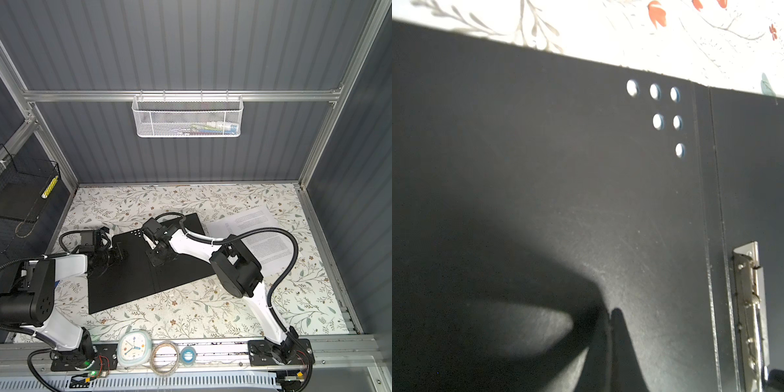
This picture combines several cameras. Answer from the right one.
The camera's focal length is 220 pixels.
<question>The metal clamp at column 750, row 291: still ahead of the fingertips after they advance 70 mm in the direction they face? (Y/N)</question>
<answer>N</answer>
<question>The metal clamp at column 750, row 291 on the left side of the tool? (Y/N)</question>
<answer>N</answer>
